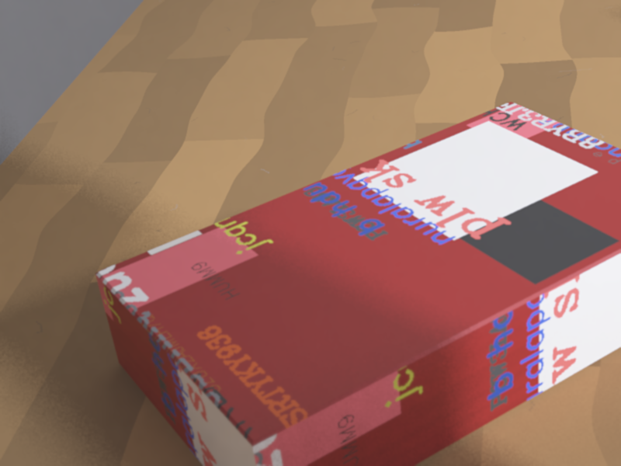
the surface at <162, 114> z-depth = 48cm
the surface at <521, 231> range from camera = 29cm
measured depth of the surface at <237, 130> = 45cm
